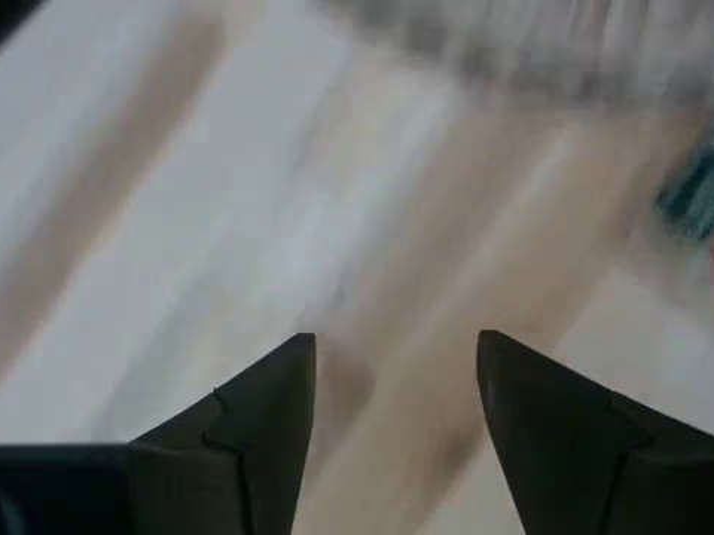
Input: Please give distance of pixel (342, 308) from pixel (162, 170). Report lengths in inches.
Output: 3.8 in
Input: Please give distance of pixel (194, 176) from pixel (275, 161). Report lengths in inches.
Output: 1.4 in
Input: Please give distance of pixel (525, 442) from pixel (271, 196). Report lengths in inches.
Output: 5.7 in
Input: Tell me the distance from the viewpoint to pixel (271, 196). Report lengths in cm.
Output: 19.7 cm
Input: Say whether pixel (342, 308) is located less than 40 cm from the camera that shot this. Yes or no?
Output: Yes
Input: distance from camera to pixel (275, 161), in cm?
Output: 19.7 cm
